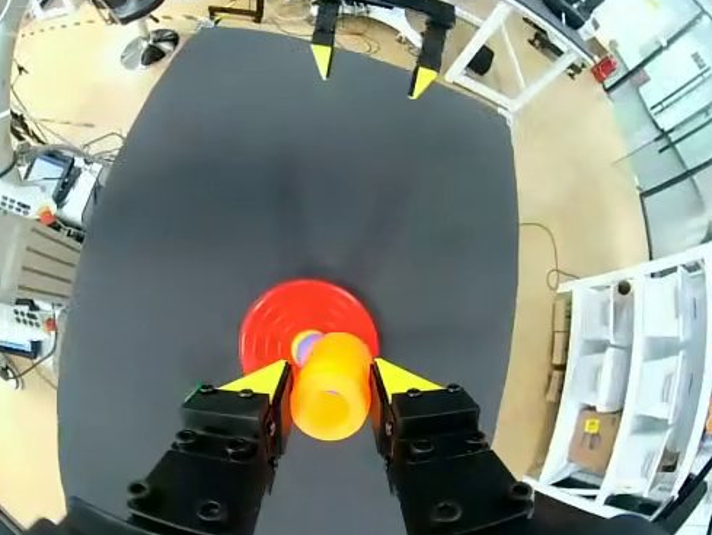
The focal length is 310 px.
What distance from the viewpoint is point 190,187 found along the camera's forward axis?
1.205 feet

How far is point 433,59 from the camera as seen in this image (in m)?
0.242

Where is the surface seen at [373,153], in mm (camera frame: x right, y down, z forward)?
(27, -171, 442)

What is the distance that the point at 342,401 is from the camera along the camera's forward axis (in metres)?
0.100

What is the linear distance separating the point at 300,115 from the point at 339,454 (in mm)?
489

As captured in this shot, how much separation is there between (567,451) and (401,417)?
69.35 inches

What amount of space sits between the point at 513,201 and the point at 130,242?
0.614 m

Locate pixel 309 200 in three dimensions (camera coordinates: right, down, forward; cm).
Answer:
(-6.2, -9.0, 40.5)

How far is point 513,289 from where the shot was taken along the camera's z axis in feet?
1.506

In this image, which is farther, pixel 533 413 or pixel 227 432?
pixel 533 413

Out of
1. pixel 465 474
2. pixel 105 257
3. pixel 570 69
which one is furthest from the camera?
pixel 570 69

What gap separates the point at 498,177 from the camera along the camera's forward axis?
1.628 feet

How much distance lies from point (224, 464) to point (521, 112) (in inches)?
83.86

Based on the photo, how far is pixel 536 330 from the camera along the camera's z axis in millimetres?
1300

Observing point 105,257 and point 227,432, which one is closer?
point 227,432

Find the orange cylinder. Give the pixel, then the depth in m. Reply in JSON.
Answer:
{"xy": [328, 385], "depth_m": 0.100}

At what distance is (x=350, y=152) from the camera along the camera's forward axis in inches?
17.06

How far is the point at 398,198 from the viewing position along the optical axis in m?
0.438
